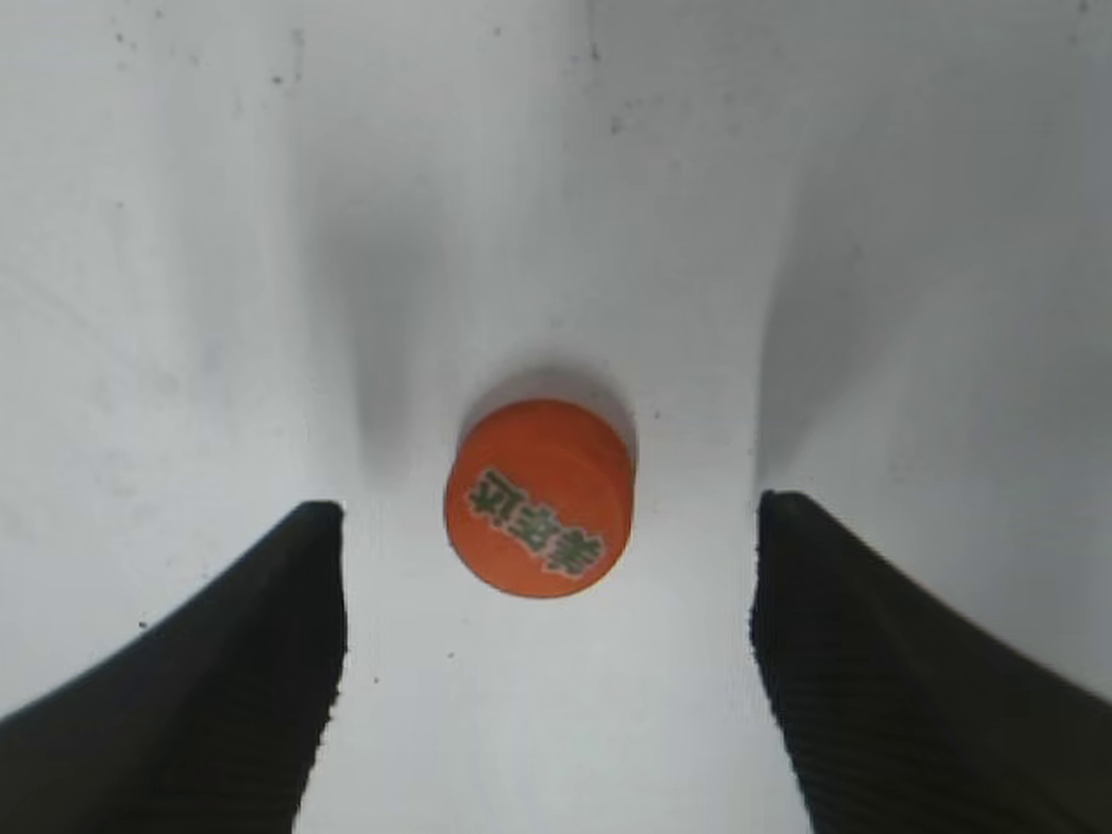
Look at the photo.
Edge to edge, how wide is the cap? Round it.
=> It measures about 3 centimetres.
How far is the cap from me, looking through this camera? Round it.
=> It's about 12 centimetres away.
